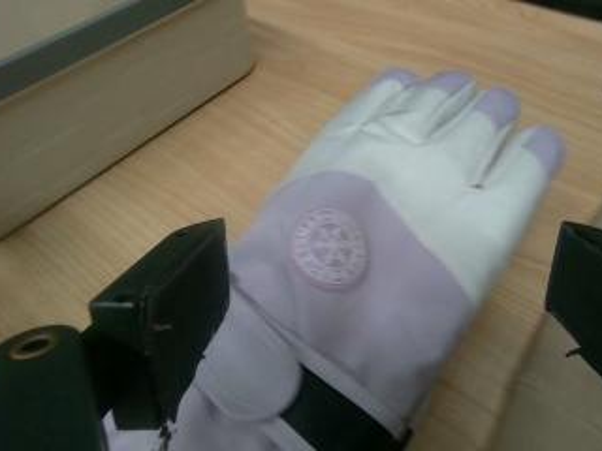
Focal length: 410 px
> I need the width of the round snowflake badge seen at x=326, y=239.
(1) 0.05 m (2) 0.03 m
2
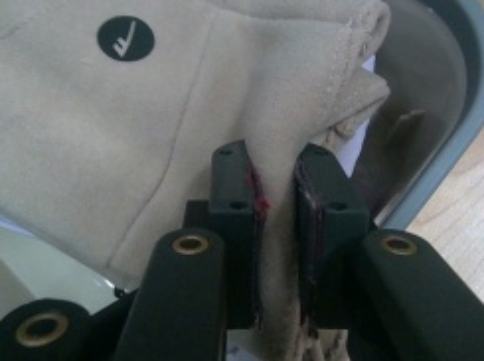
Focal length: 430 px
> I need the width of the round dark logo seen at x=125, y=34.
(1) 0.06 m (2) 0.04 m (3) 0.03 m (4) 0.02 m
4
